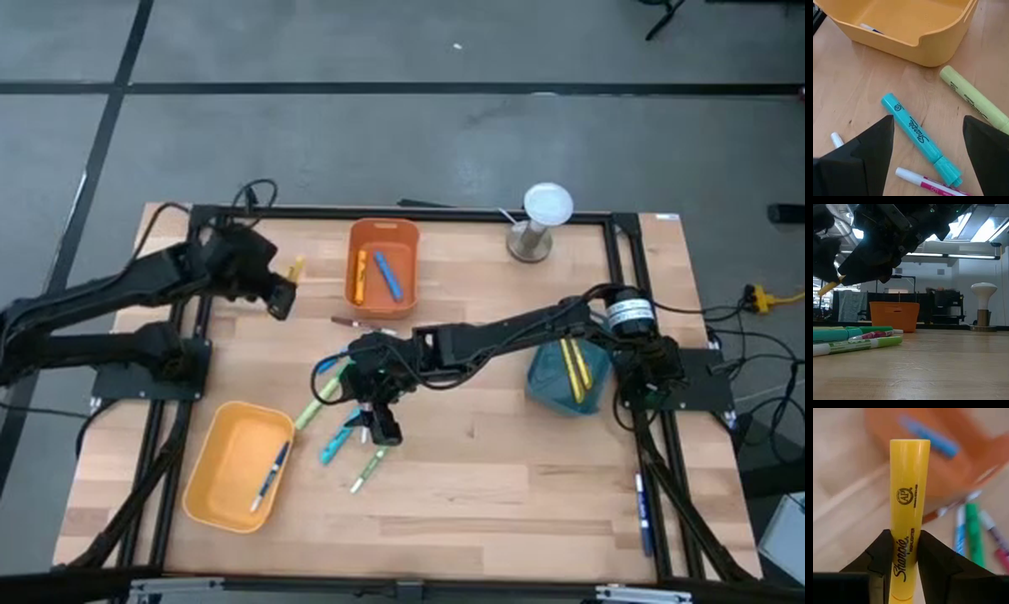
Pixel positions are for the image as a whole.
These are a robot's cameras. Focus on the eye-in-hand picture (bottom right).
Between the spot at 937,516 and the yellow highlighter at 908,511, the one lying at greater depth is the spot at 937,516.
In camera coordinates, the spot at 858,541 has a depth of twenty-one centimetres.
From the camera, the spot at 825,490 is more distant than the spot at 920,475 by fourteen centimetres.
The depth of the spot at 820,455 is twenty-three centimetres.
